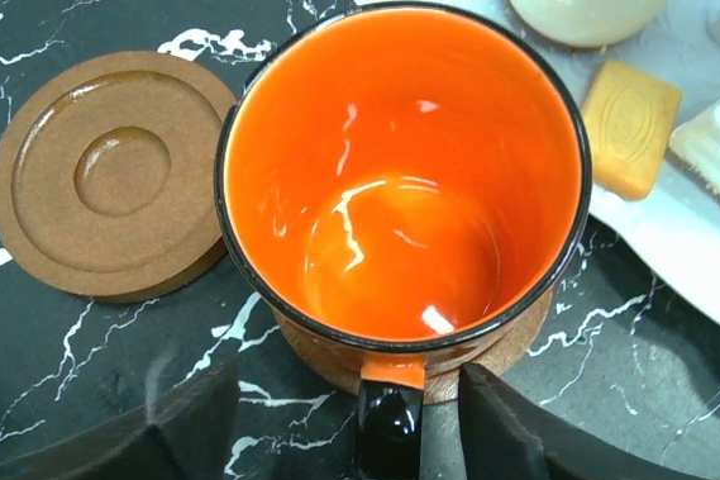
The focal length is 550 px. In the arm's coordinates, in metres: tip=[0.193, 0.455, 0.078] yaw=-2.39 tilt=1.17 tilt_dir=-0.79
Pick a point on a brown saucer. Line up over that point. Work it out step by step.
Brown saucer: pixel (101, 205)
Where the gripper would land: (344, 374)
Gap right in the image ≈ -0.105 m
Gap up in the image ≈ 0.079 m
Image right, in the arm's axes = (cos(yaw), sin(yaw)) = (cos(-2.39), sin(-2.39)) = (-0.731, -0.683)
Image up, in the arm's axes = (-sin(yaw), cos(yaw)) = (0.683, -0.731)
Move = gap right × image right + gap up × image up = -0.105 × (-0.731, -0.683) + 0.079 × (0.683, -0.731) = (0.131, 0.014) m
Goal = tip + move = (0.193, 0.455) + (0.131, 0.014) = (0.324, 0.469) m
Length of the move = √(0.131² + 0.014²) = 0.132 m
Already lined up (within 0.02 m)? 0.132 ≥ 0.02, so no
